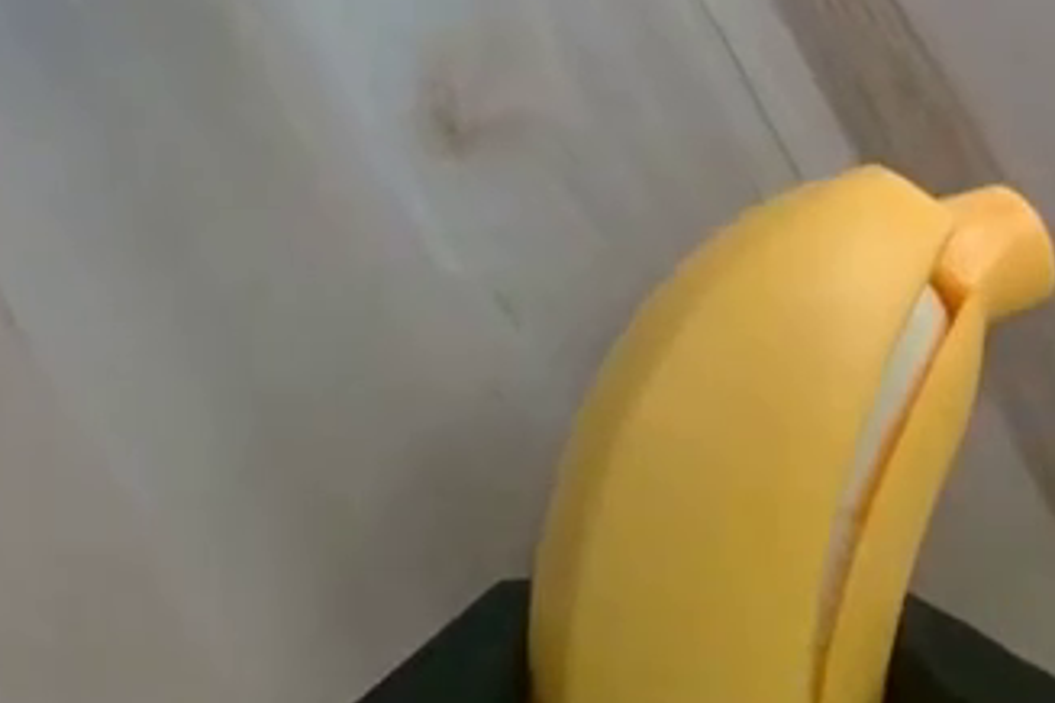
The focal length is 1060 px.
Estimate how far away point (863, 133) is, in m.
0.107
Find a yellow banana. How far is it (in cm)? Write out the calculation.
Position in the image: (769, 424)
Edge pixels: (538, 554), (896, 625)
Apparent size = sqrt((896 - 538)**2 + (625 - 554)**2) = 365 px
Real size ~ 2.9 cm
Depth = focal length * real size / apparent size = 1060 * 2.9 / 365 = 8.4 cm
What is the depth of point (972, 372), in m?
0.090
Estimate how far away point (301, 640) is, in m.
0.116
